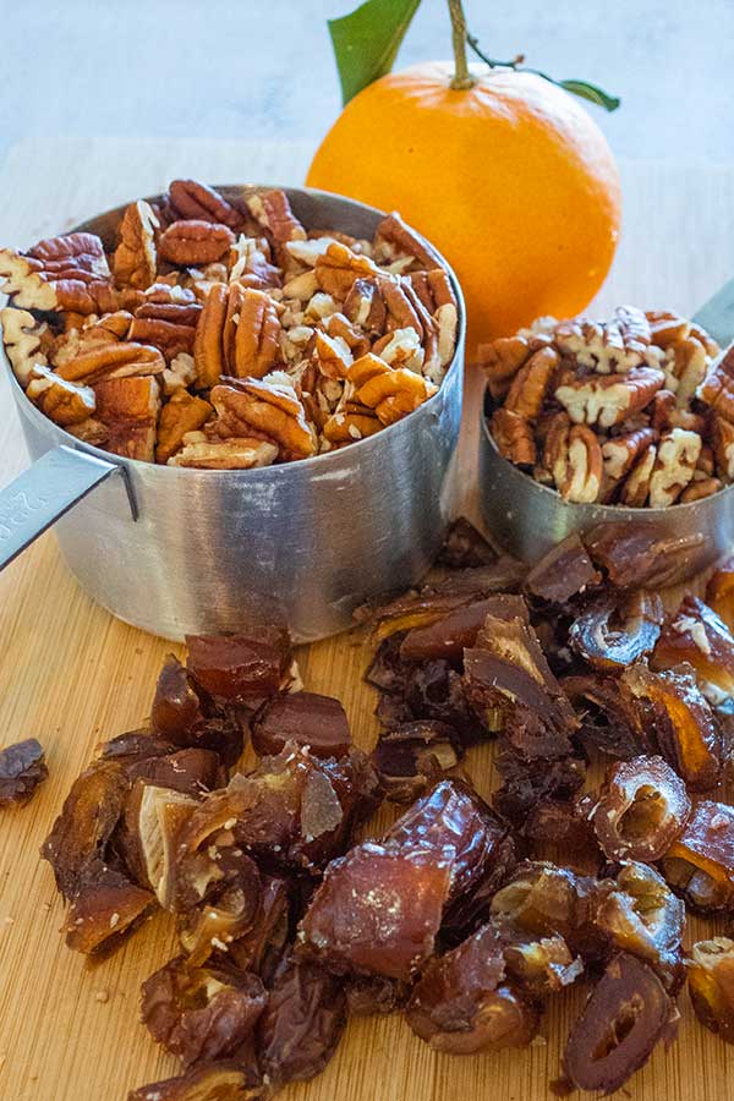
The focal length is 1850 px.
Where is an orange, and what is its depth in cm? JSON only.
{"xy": [486, 186], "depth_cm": 38.2}
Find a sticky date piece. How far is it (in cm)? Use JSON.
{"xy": [640, 810], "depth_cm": 31.2}
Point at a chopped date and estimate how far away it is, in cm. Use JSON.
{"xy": [378, 909], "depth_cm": 29.2}
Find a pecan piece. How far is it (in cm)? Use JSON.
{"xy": [609, 395], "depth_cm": 34.8}
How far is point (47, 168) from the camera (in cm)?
47.1
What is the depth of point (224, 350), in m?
0.340
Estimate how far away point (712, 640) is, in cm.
34.1
